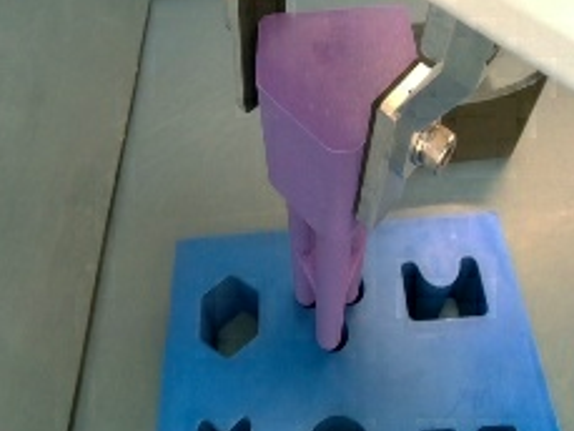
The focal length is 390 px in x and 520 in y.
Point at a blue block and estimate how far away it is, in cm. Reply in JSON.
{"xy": [407, 379], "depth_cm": 23.0}
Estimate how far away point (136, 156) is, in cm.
38.3
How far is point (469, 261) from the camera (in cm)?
26.1
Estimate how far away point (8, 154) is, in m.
0.286
